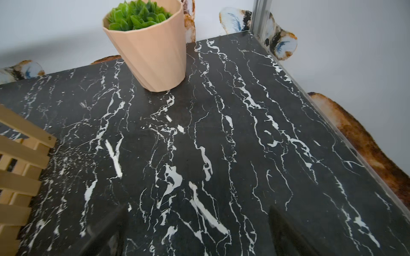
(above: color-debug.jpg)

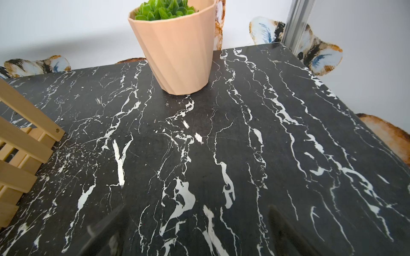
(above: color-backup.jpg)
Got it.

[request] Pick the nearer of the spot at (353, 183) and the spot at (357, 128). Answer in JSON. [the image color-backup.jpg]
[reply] {"result": "spot at (353, 183)"}
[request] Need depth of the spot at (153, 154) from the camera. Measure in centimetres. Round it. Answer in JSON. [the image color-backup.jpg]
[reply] {"result_cm": 21}
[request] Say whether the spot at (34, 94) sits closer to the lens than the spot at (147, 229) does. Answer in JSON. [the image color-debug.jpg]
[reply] {"result": false}
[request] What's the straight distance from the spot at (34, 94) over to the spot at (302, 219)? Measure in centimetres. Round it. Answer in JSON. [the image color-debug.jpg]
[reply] {"result_cm": 60}
